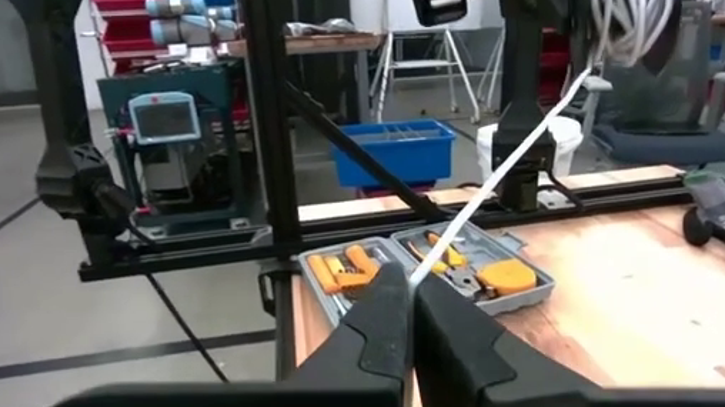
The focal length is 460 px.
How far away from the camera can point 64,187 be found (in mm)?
547

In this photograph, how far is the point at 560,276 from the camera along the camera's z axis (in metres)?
0.56

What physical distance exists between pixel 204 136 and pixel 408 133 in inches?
40.14

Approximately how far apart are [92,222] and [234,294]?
1419 mm

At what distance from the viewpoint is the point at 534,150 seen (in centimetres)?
66.7

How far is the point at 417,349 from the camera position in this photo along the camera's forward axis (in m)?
0.09

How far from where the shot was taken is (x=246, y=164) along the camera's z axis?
259.3 centimetres

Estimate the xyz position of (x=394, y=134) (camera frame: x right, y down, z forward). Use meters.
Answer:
(0.150, -0.321, 2.170)

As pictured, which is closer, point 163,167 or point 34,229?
point 163,167

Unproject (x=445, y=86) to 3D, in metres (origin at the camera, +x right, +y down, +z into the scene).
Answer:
(0.911, -1.277, 5.046)

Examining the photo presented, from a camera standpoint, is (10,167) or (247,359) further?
(10,167)

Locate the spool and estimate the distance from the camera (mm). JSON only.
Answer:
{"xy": [634, 6], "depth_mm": 199}

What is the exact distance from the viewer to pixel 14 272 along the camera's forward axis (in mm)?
2246

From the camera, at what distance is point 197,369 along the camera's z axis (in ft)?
5.04

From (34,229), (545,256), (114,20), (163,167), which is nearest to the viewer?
(545,256)

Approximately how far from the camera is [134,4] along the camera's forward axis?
3594 mm

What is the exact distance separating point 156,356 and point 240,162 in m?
1.13

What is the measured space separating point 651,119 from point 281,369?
2.34 m
